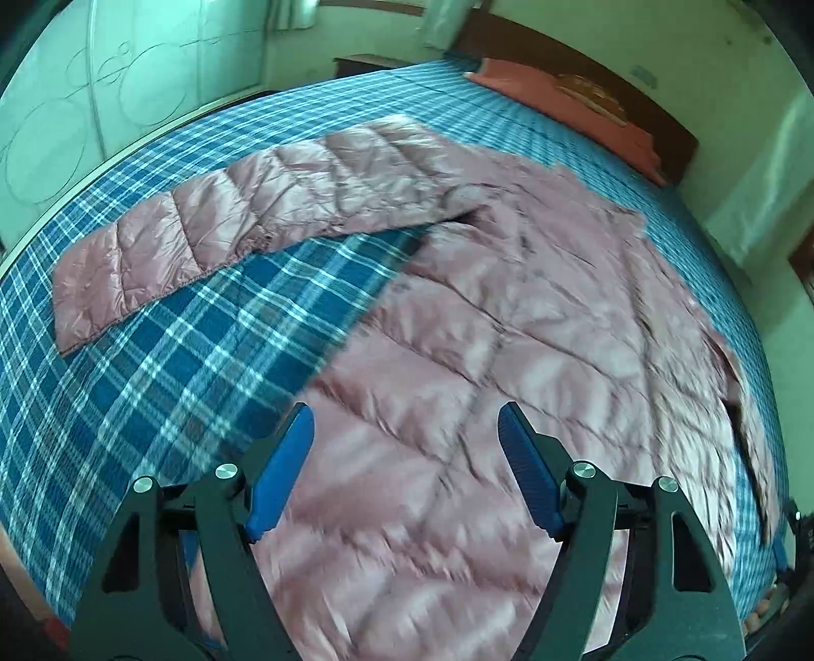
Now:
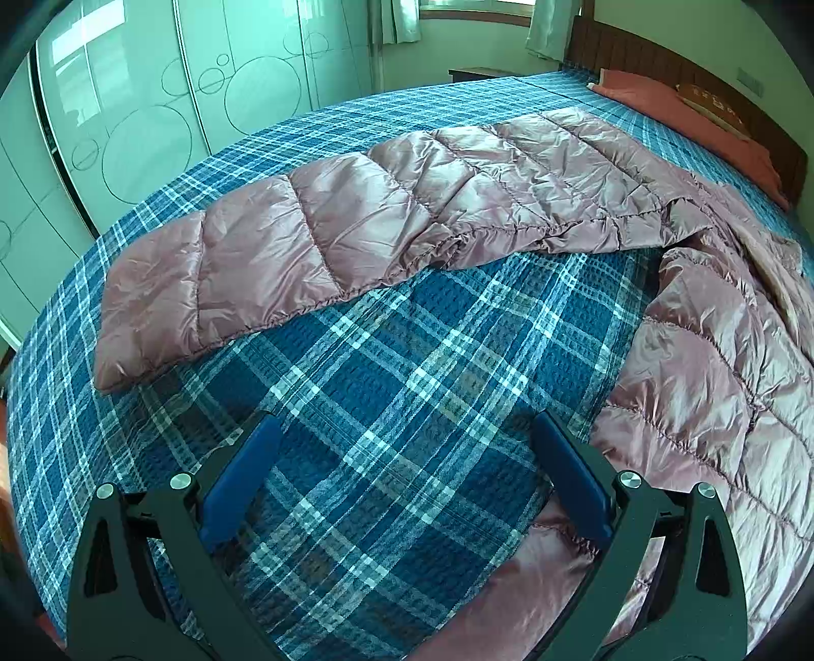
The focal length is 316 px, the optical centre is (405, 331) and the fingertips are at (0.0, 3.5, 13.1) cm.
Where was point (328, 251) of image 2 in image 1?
[195, 249]
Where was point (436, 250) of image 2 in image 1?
[254, 243]
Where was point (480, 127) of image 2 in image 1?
[316, 138]
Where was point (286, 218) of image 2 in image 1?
[170, 228]
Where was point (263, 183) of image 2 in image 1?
[155, 199]
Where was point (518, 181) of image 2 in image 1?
[324, 186]
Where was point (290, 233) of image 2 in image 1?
[174, 238]
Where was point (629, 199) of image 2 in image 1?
[412, 190]
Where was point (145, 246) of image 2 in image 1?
[79, 253]
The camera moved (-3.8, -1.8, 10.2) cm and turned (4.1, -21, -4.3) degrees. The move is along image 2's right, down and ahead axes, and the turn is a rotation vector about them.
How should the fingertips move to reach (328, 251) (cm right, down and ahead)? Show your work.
Same point in image 1: (195, 249)
Lens distortion: too large to triangulate
Depth ≈ 14.0 cm
Right of the camera ≈ -3.5 cm
Down from the camera ≈ -3.7 cm
From the fingertips = (right, down, depth) - fingertips = (-3.5, -3.7, 14.0) - (0.0, 3.5, 13.1) = (-3.5, -7.2, 0.9) cm
If I closed now, would that point be between the fingertips? no
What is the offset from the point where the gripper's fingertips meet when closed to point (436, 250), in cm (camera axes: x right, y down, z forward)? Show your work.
Same point in image 1: (254, 243)
Lens distortion: too large to triangulate
Depth ≈ 14.0 cm
Right of the camera = (x - centre x) × depth / focal length = (436 - 405) × 14.0 / 316 = 1.4 cm
Down from the camera = (y - centre y) × depth / focal length = (250 - 331) × 14.0 / 316 = -3.6 cm
From the fingertips = (right, down, depth) - fingertips = (1.4, -3.6, 14.0) - (0.0, 3.5, 13.1) = (1.4, -7.1, 0.9) cm
If I closed now, would that point be between the fingertips? no
